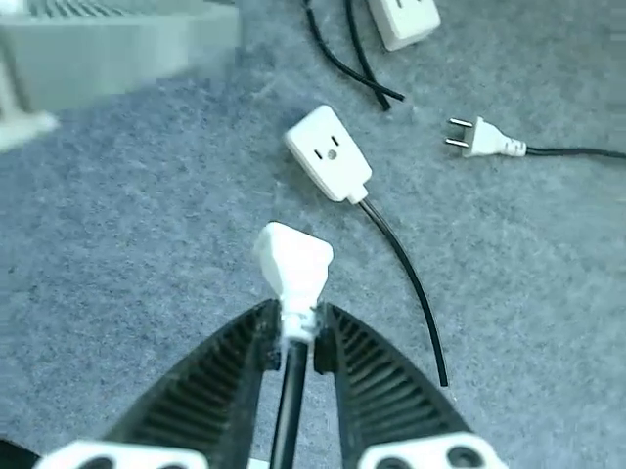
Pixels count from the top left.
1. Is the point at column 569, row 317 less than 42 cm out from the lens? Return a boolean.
true
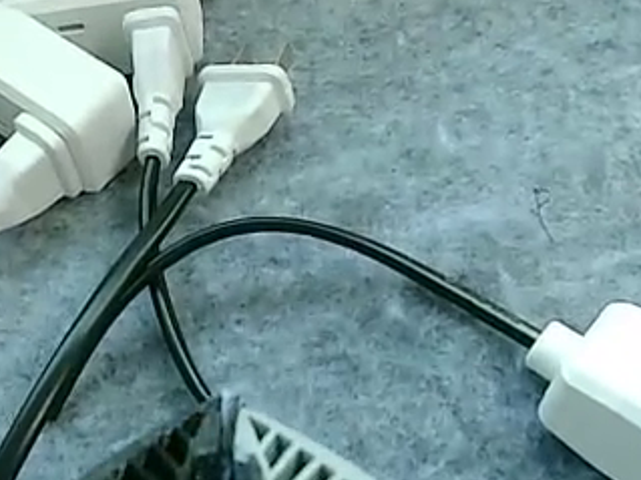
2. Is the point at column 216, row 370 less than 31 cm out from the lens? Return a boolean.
true
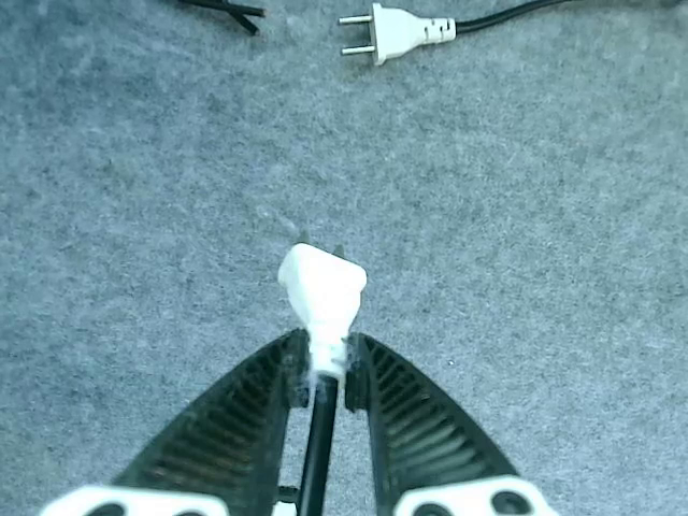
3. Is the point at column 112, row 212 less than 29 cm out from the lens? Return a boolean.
true
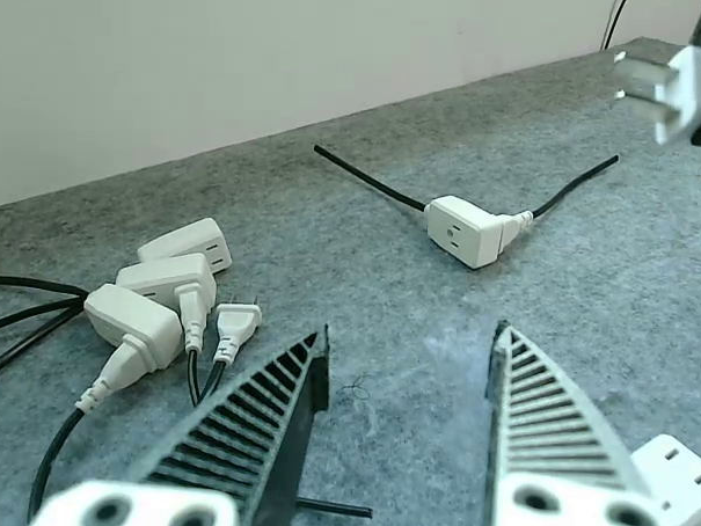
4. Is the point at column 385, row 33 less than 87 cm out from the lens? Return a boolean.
true
